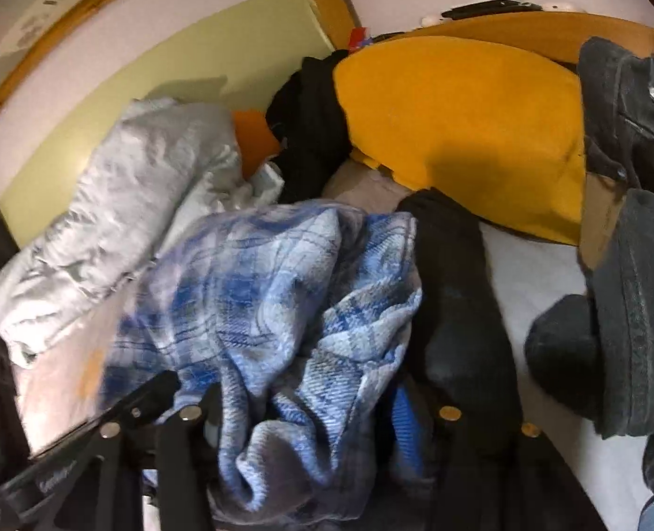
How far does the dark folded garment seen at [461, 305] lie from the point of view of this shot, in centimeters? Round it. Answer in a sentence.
From where the picture was taken, the dark folded garment seen at [461, 305] is about 12 cm away.
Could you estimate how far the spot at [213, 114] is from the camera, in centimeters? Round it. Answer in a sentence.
From the lens, the spot at [213, 114] is about 49 cm away.
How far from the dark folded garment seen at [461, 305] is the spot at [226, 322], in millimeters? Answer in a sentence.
The actual distance between the spot at [226, 322] and the dark folded garment seen at [461, 305] is close to 102 mm.
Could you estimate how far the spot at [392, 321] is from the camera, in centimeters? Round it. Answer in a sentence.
The camera sees the spot at [392, 321] at a depth of 9 cm.
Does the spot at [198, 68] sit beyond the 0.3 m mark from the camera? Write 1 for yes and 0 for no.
1
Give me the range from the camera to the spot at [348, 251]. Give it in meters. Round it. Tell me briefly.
The spot at [348, 251] sits 0.10 m from the camera.
